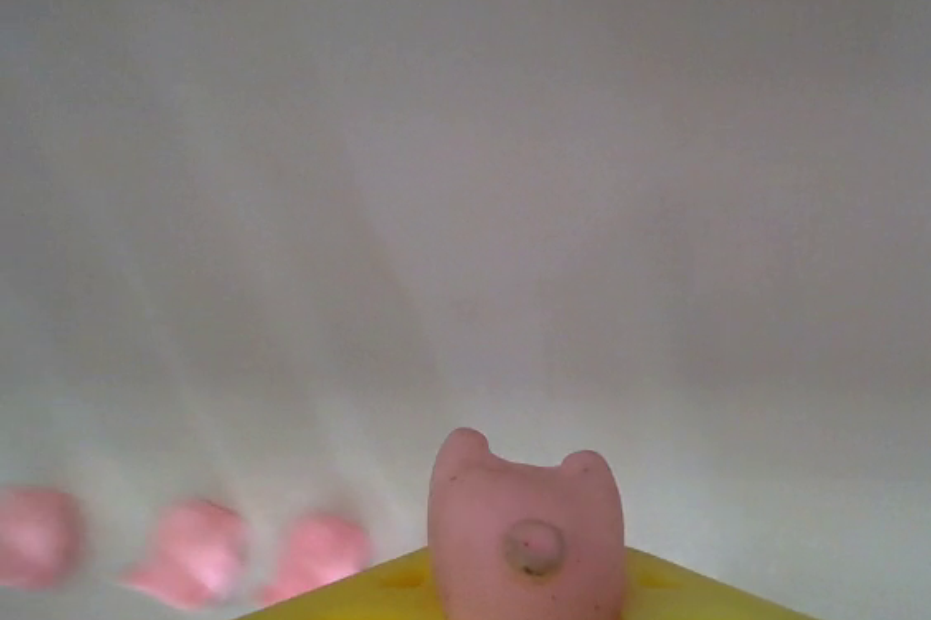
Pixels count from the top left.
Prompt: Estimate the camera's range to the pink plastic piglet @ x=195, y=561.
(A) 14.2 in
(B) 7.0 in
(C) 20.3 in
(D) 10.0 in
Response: D

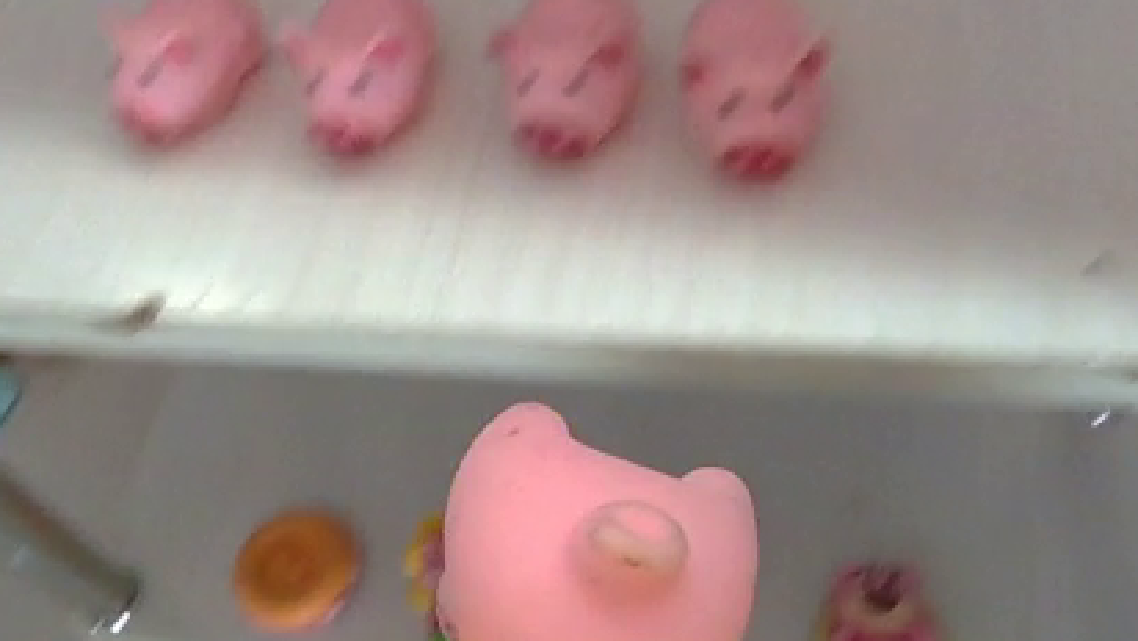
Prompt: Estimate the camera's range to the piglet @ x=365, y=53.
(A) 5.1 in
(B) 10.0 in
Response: B

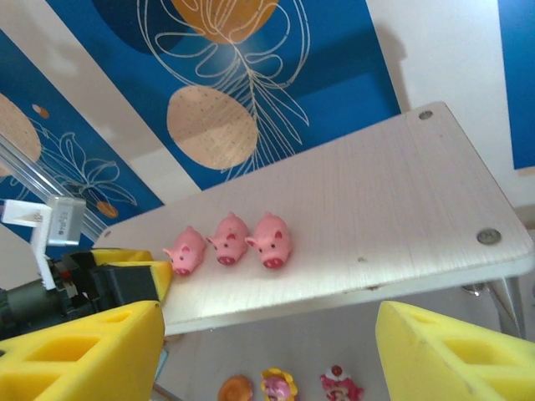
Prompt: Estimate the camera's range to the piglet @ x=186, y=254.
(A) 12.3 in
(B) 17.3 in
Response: A

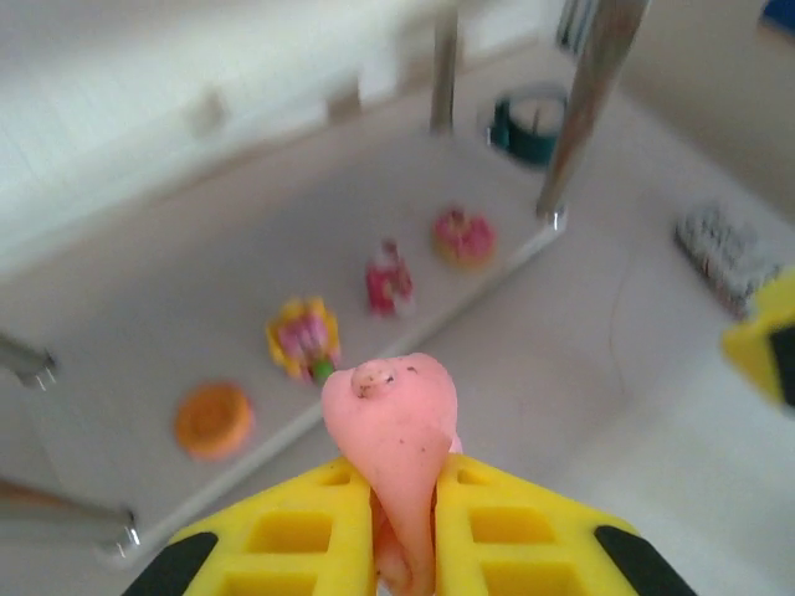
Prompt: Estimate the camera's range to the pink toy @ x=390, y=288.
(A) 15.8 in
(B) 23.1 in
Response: A

